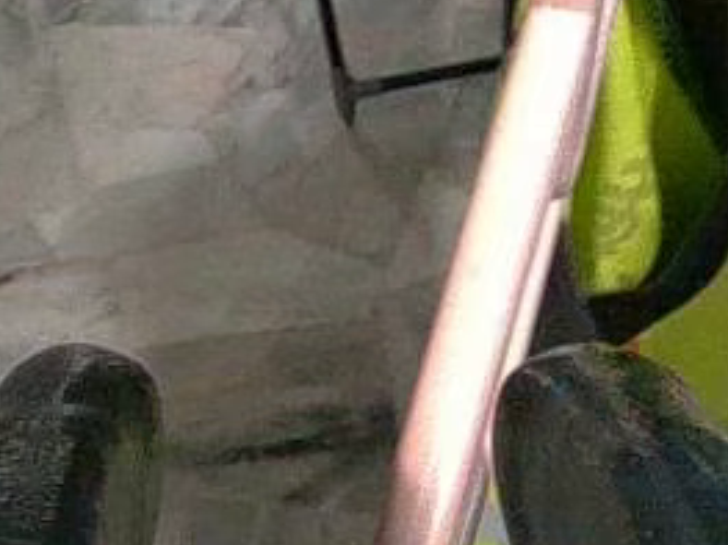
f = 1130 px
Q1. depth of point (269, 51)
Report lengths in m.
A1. Depth: 1.410 m.

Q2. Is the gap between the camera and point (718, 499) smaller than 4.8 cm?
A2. Nope.

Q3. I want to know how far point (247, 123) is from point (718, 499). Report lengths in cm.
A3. Around 128.0 cm.

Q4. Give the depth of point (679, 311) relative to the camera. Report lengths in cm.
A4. About 30.8 cm.

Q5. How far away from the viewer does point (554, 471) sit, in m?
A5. 0.088 m, roughly.

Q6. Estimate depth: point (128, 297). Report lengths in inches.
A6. Looks like 46.2 in.

